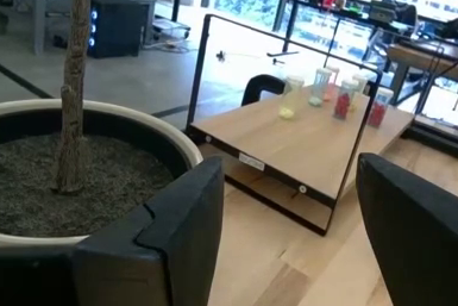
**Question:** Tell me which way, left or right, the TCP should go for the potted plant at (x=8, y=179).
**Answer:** Left.

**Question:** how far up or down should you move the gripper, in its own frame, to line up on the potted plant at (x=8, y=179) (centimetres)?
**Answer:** 4.1 cm down.

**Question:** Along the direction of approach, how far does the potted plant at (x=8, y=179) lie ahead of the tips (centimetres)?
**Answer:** About 6.4 cm.

